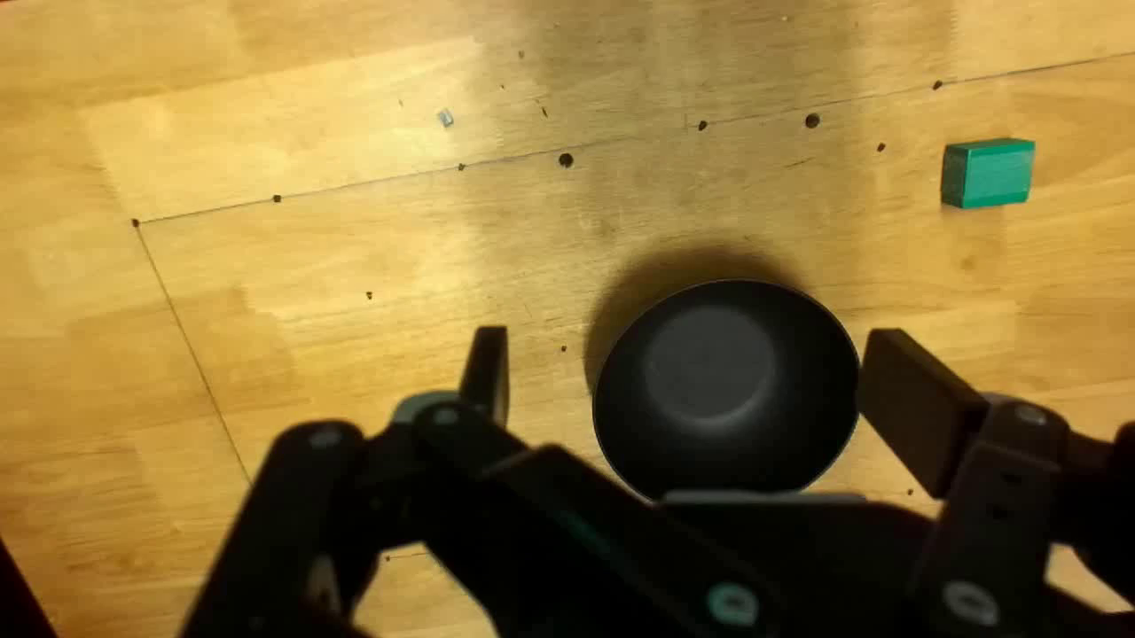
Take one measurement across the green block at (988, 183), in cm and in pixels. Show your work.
True size ≈ 4.1 cm
Opposite edges: (988, 140), (988, 207)
Size in pixels = 207 − 140 = 67 px
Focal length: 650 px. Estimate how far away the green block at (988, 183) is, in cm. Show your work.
Depth = focal length × true size ÷ size in pixels = 650 × 4.1 ÷ 67 = 39.8 cm
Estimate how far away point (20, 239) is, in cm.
46.3
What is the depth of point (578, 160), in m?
0.431
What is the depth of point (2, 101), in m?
0.436
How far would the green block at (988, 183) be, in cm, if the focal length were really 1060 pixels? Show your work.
Depth = focal length × true size ÷ size in pixels = 1060 × 4.1 ÷ 67 = 64.9 cm
